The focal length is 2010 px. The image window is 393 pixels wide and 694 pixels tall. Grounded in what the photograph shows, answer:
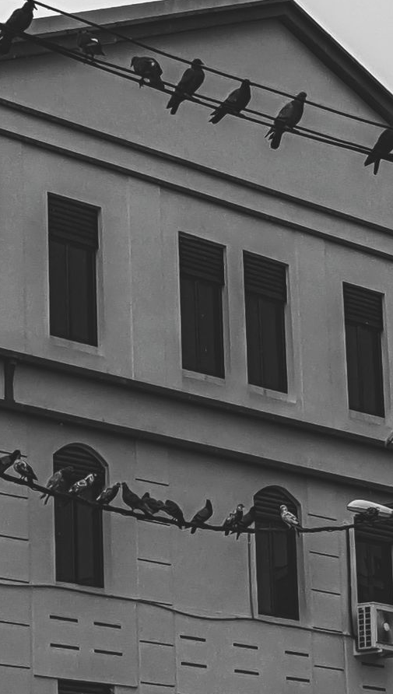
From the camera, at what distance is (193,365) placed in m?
25.8

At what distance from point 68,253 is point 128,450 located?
2.55 meters

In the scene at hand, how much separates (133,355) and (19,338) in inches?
72.0

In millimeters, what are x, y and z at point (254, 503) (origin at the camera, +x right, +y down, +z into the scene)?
(742, 2019, 25882)

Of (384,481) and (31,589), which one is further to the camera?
(384,481)

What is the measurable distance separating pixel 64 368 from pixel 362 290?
6053 mm

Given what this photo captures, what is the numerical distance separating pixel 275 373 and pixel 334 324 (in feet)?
4.31

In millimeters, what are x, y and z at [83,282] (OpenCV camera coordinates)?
(-1401, -807, 24913)

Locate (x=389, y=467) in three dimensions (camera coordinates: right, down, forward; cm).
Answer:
(268, 168, 2783)

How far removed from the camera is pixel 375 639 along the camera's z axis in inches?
1034

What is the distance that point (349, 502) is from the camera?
27.2 m

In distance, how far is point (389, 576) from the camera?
90.5 feet

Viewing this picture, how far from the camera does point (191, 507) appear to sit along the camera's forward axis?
2498 cm

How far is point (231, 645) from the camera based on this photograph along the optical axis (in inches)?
982

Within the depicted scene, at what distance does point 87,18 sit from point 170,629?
7.61m

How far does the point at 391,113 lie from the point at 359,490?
586 centimetres

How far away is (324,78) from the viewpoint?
1139 inches

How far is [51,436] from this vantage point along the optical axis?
938 inches

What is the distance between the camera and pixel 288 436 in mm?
26542

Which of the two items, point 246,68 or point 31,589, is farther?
point 246,68
